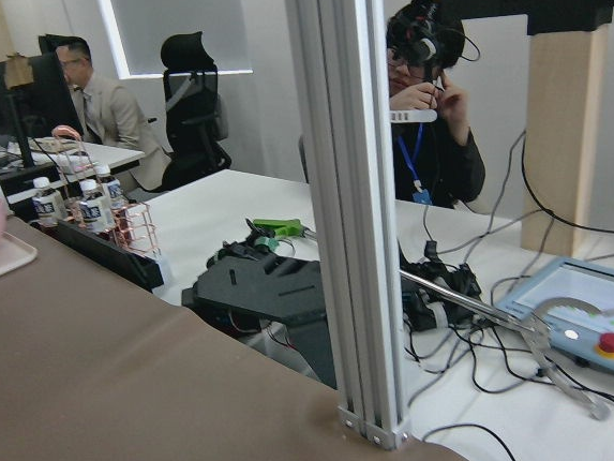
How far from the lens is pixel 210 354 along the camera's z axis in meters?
0.64

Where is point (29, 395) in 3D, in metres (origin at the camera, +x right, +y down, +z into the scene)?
(-0.350, 0.208, 0.620)

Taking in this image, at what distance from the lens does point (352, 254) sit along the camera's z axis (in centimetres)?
39.1

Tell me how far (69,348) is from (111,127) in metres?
2.38

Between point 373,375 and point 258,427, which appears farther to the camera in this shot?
point 258,427

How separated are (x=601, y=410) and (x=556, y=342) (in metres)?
0.10

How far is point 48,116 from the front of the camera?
1993 millimetres

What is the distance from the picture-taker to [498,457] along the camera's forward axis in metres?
0.56

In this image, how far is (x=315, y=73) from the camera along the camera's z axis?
34.5cm

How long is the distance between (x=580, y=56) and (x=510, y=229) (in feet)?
1.25

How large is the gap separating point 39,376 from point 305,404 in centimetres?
37.3

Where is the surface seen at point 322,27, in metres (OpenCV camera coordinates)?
(0.010, -0.133, 0.324)

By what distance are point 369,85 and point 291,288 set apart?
1.418 ft

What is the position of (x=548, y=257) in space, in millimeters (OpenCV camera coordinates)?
(440, 50, 911)

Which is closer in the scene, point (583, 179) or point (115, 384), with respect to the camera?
point (115, 384)

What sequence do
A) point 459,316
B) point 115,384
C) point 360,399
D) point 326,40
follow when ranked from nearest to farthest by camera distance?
1. point 326,40
2. point 360,399
3. point 115,384
4. point 459,316

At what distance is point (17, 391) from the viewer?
63.0cm

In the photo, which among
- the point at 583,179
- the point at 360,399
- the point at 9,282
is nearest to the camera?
the point at 360,399

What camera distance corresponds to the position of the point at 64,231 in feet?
3.45

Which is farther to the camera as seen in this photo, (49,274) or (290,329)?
(49,274)

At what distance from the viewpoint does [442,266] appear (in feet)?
2.76

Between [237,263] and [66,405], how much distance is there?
32.3cm

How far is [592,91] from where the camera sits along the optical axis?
791 mm
